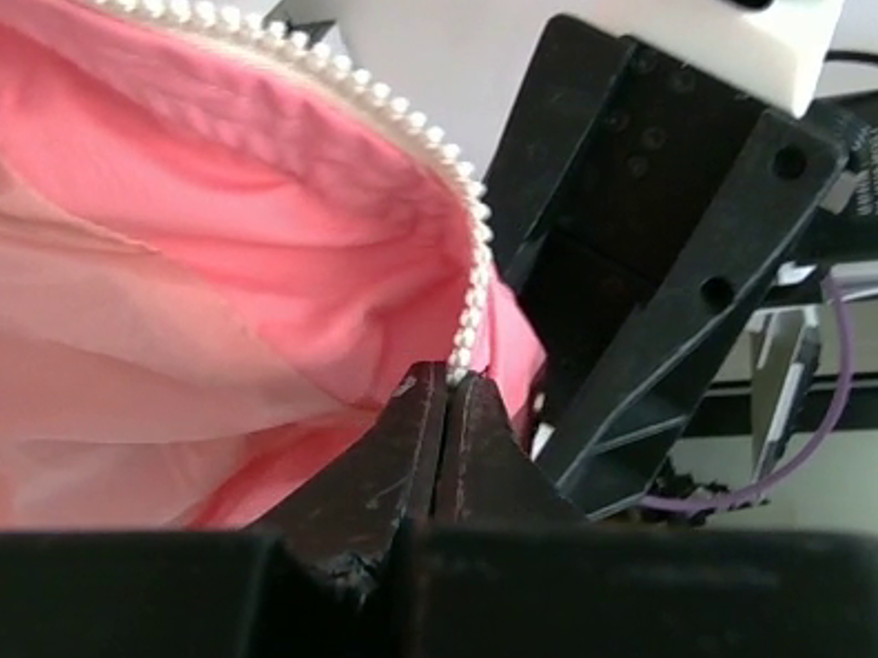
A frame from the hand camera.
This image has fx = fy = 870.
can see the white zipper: true
